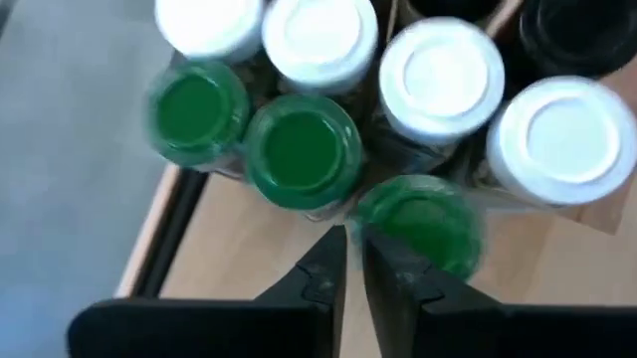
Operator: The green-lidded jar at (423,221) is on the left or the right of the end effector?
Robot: Right.
